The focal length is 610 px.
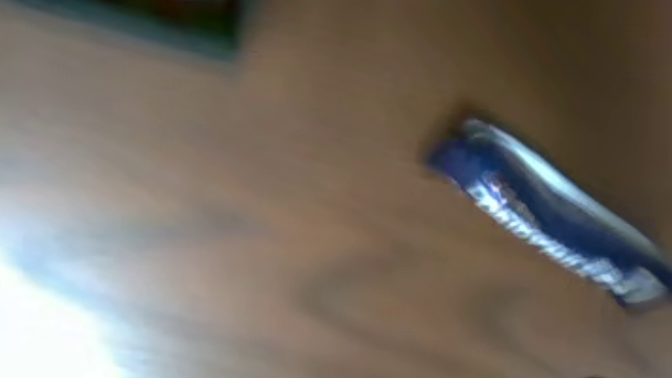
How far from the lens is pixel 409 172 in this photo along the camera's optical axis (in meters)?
0.321

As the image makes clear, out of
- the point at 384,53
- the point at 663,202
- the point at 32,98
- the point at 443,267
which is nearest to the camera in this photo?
the point at 32,98

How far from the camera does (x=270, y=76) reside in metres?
0.297

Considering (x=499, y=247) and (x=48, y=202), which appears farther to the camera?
(x=499, y=247)

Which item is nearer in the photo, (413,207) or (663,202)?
(413,207)

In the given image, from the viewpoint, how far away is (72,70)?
0.274m

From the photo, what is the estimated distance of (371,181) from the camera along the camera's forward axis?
31.7 cm

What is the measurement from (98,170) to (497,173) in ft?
0.631

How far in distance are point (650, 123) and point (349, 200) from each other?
0.556 feet

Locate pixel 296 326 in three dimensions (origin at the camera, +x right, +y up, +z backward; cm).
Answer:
(-2.1, -7.2, -31.8)

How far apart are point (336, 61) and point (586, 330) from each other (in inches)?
8.13

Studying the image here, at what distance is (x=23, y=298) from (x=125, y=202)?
69mm

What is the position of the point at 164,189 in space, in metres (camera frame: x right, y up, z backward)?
(-0.084, 0.000, -0.292)

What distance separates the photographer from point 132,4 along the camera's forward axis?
0.875ft

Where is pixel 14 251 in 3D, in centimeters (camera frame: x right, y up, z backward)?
(-15.6, -3.0, -27.8)

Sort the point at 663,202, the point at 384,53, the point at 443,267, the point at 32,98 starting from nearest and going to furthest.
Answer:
the point at 32,98, the point at 384,53, the point at 443,267, the point at 663,202

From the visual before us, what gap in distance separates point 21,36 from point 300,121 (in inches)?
5.38

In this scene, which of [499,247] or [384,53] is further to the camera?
[499,247]

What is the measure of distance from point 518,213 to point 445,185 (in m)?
0.039

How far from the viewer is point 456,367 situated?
0.343 meters

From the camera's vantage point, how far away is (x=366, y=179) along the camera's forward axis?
31.6 cm

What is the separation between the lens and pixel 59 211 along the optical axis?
28.1 cm

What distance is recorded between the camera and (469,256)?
336 millimetres
